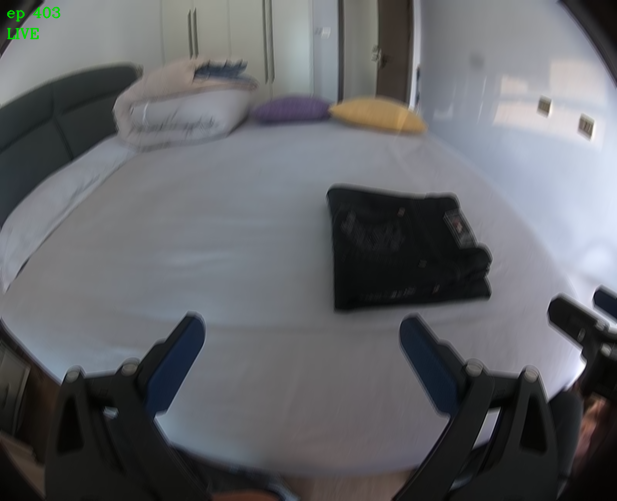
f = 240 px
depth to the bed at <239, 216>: 0.632 m
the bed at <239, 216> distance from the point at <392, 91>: 3.218 m
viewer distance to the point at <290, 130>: 1.152 m
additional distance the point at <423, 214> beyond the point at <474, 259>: 0.132 m
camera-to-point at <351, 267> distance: 0.437 m
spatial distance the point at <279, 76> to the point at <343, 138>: 2.253 m
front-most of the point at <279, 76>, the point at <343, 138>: the point at <343, 138>
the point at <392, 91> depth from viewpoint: 2.603 m
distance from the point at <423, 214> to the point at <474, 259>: 0.185 m
